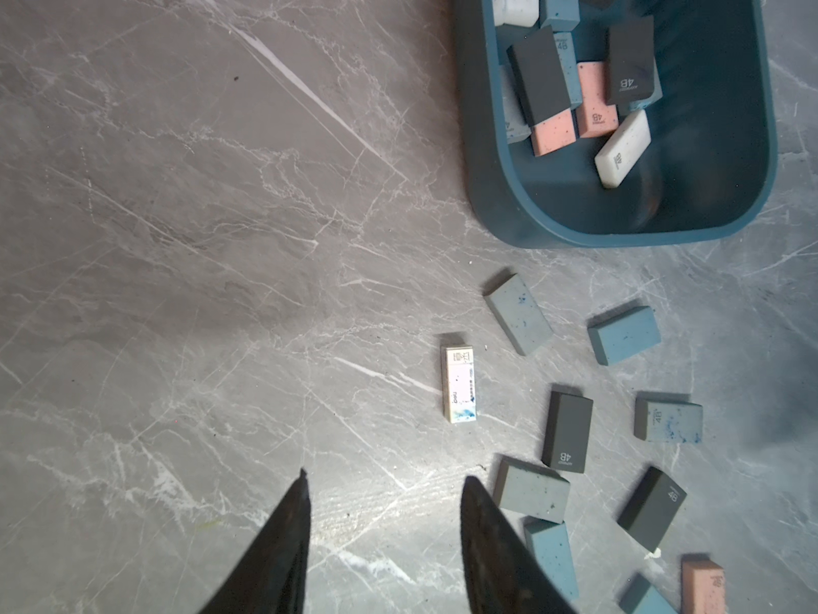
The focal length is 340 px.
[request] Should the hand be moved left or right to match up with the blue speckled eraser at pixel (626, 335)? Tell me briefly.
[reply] My answer: right.
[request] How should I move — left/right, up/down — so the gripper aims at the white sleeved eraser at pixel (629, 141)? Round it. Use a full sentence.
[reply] Move the gripper 16 centimetres to the right and 7 centimetres up.
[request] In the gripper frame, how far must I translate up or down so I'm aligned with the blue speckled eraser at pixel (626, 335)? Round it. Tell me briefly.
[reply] It's 4 centimetres down in the gripper's frame.
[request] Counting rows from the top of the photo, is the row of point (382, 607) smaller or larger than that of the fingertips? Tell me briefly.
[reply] The row number is larger for point (382, 607).
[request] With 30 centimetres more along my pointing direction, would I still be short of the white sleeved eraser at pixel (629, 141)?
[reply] No
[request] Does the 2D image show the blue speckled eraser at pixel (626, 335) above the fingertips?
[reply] Yes.
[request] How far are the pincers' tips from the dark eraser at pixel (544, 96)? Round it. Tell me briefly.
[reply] 22 centimetres from the fingertips.
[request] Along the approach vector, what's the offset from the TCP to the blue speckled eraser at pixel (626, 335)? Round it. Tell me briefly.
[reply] Approximately 13 centimetres.
